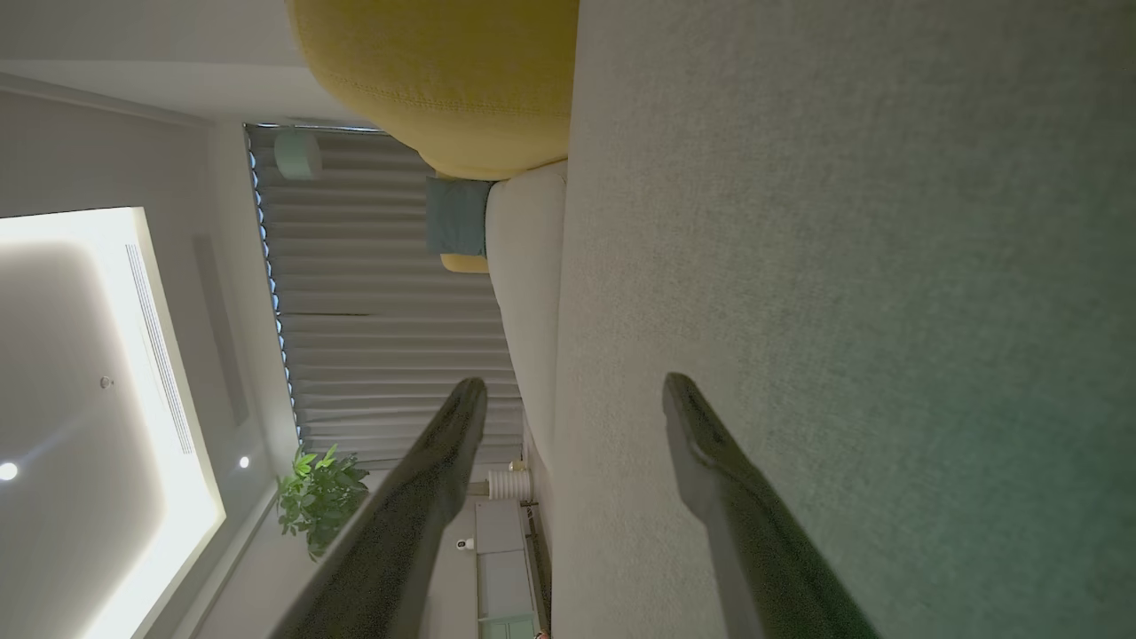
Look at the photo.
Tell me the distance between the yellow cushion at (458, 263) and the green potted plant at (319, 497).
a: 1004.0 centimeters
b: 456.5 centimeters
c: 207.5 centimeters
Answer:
c
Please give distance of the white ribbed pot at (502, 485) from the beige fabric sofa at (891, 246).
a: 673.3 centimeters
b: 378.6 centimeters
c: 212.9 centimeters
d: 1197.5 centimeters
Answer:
b
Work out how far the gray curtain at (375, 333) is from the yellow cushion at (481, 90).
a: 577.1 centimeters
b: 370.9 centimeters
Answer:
b
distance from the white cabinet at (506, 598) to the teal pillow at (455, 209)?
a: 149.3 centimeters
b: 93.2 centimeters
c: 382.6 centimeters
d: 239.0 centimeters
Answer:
d
